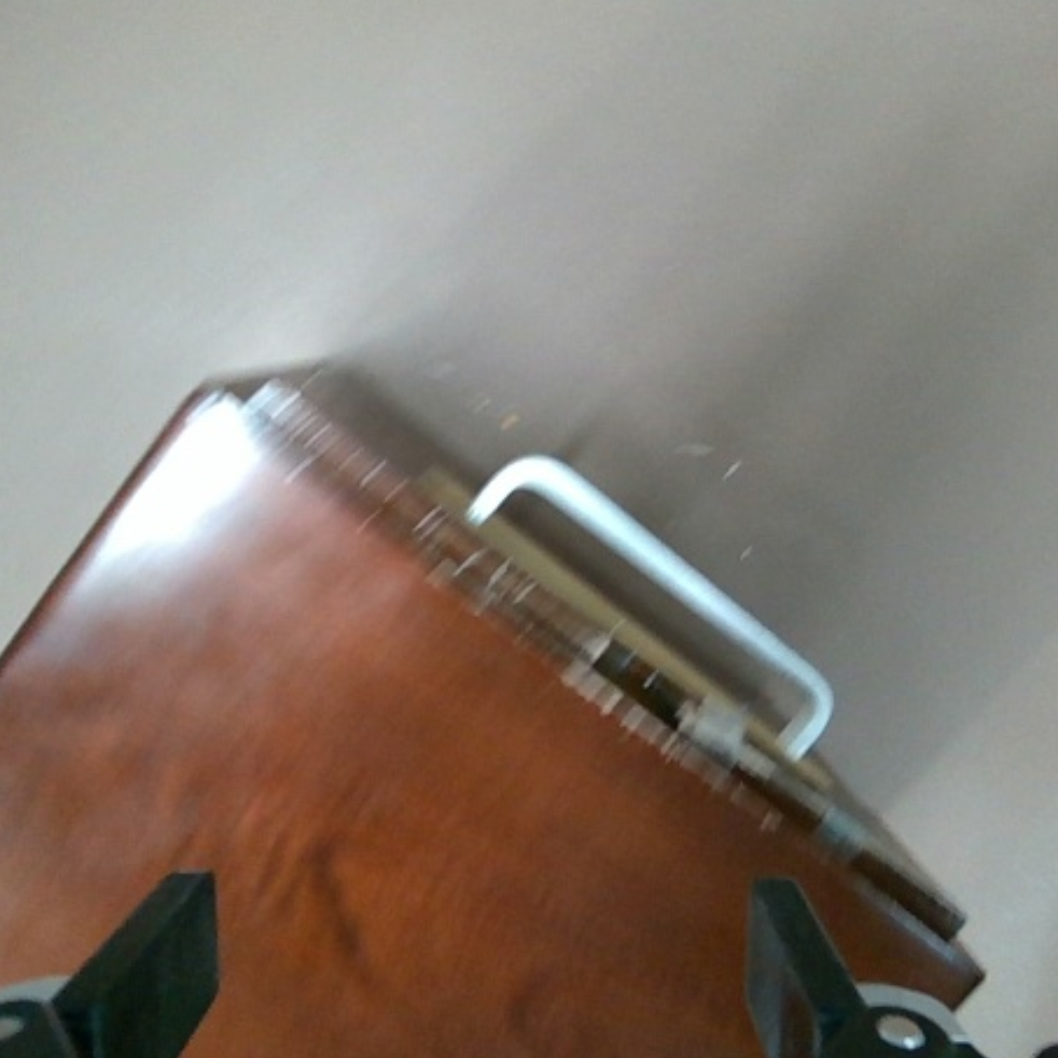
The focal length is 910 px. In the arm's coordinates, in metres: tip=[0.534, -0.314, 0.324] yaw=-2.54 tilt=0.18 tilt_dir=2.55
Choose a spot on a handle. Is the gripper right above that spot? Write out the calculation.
Handle: pixel (547, 477)
Spot straight below the gripper: (481, 653)
Error right in the picture ≈ 0.026 m
Error up in the picture ≈ 0.044 m
Picture right, in the arm's axes = (cos(yaw), sin(yaw)) = (cos(-2.54), sin(-2.54)) = (-0.824, -0.566)
Picture up, in the arm's axes = (-sin(yaw), cos(yaw)) = (0.566, -0.824)
Move = error right × picture right + error up × picture up = 0.026 × (-0.824, -0.566) + 0.044 × (0.566, -0.824) = (0.003, -0.051) m
Target = tip + move = (0.534, -0.314) + (0.003, -0.051) = (0.537, -0.365) m
Distance to move = √(0.003² + (-0.051)²) = 0.051 m
Lined up (within 0.02 m)? 0.051 ≥ 0.02, so no
